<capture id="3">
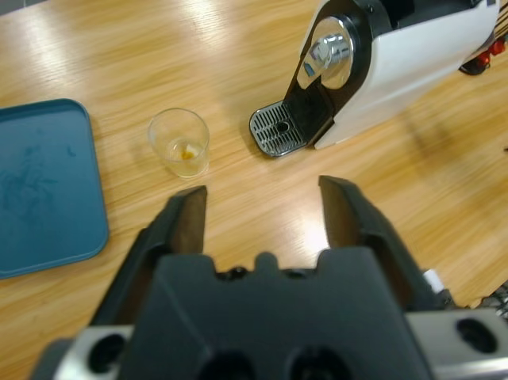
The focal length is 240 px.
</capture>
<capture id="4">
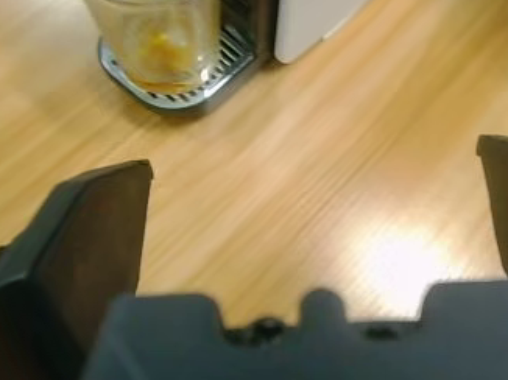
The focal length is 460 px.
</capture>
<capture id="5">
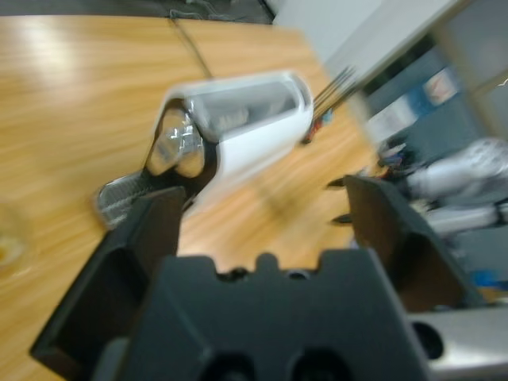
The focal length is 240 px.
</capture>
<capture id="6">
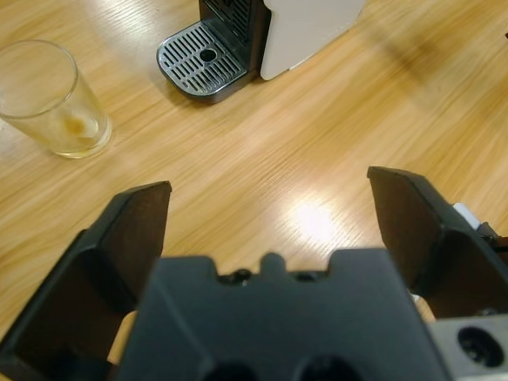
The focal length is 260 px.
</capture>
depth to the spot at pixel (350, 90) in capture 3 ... 25 centimetres
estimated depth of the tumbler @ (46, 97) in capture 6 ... 28 centimetres
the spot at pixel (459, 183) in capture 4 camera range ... 31 centimetres
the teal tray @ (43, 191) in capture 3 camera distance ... 32 centimetres
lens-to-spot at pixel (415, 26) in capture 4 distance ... 36 centimetres
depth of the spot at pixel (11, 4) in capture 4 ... 35 centimetres
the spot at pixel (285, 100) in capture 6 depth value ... 32 centimetres
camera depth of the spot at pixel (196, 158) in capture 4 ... 31 centimetres
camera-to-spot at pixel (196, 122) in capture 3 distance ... 31 centimetres
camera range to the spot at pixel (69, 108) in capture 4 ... 32 centimetres
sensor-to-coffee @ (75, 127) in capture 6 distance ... 23 centimetres
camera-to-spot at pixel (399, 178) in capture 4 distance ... 31 centimetres
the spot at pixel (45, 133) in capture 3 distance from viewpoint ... 34 centimetres
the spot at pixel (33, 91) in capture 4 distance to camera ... 32 centimetres
